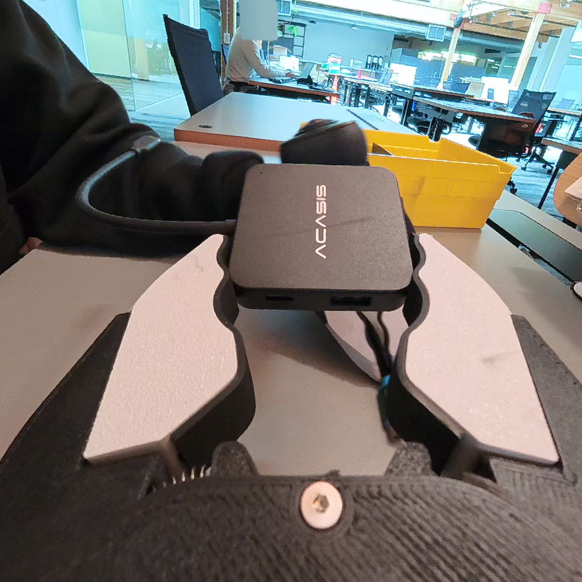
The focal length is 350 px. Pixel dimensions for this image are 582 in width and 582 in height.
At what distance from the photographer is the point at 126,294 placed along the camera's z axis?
31.4 cm

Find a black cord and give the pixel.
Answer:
[378, 349]

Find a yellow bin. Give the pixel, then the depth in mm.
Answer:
(437, 177), 451 mm

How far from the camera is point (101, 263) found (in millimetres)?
349

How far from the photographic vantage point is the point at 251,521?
5.2 centimetres

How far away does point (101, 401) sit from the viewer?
0.242ft

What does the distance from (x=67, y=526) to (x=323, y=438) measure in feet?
0.57

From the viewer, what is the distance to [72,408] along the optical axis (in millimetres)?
73

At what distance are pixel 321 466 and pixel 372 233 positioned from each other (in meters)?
0.14

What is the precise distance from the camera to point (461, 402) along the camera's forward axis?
0.07 m

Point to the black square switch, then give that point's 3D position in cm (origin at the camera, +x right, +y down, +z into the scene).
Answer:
(319, 231), at (1.0, -2.2, 12.0)

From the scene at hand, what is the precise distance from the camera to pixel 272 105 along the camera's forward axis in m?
1.45

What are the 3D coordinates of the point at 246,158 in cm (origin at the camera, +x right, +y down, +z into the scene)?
(-4.4, -13.6, 34.8)

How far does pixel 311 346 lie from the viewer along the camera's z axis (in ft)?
0.91

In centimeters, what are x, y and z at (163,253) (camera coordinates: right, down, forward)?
(-13.4, -4.4, 38.8)
